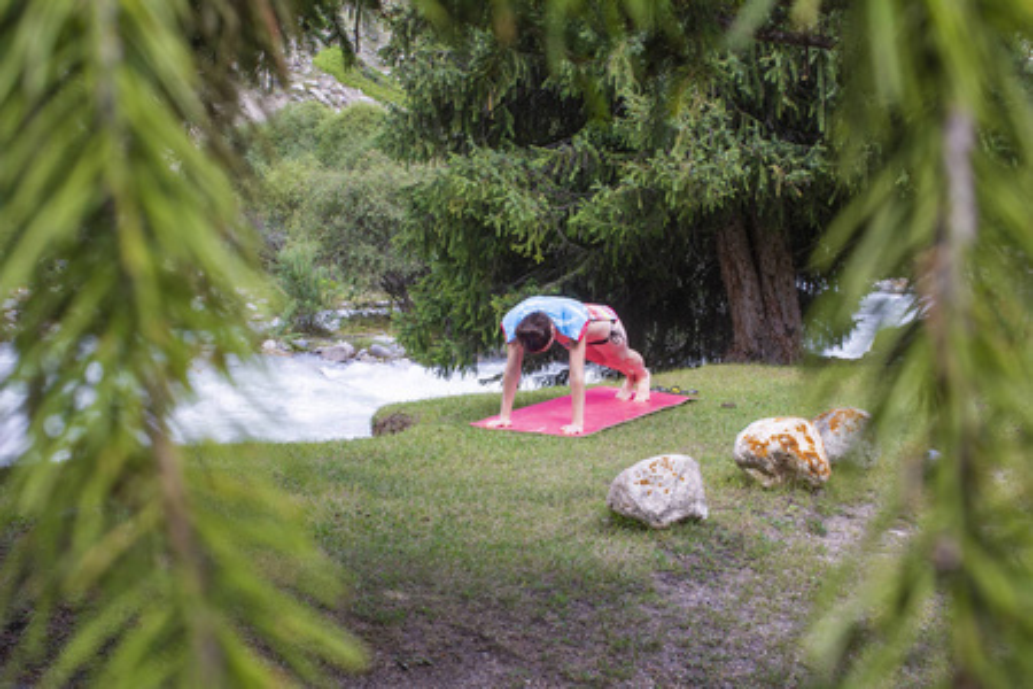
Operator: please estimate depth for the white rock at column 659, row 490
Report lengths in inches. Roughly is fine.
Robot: 162
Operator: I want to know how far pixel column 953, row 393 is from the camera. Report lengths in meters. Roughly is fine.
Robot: 1.70
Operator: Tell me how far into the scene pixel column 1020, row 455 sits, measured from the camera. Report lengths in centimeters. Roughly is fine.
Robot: 171
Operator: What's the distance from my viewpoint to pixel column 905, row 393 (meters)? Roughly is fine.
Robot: 1.71
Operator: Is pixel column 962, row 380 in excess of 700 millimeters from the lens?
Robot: yep
